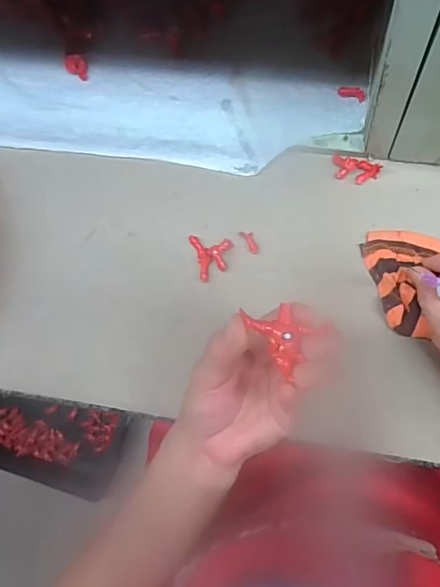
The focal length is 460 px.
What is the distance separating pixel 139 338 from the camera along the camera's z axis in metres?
0.416

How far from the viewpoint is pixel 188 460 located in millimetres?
298

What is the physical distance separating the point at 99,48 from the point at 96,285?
209 mm

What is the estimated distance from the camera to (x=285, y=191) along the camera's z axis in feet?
1.325

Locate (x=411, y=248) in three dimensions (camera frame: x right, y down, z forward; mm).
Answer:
(159, -38, 368)

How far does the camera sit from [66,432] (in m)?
1.132

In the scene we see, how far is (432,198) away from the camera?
1.242 ft

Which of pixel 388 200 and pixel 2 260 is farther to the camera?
pixel 2 260

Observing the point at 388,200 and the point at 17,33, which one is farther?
the point at 17,33

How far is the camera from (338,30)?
1.278 ft

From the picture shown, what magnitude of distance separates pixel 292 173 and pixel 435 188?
0.123 m

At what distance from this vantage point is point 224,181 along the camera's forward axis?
0.412m

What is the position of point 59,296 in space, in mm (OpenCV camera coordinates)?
(-141, 3, 430)

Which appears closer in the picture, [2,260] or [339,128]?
[339,128]

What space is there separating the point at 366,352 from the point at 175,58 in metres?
0.305

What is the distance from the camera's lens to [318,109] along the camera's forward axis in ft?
1.279

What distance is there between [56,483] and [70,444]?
10.4 cm

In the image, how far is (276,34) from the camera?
15.77 inches

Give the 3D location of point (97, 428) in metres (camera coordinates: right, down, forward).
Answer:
(-0.282, 0.317, 1.112)

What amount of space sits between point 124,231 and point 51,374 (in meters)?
0.140

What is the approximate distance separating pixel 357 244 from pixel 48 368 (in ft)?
0.950
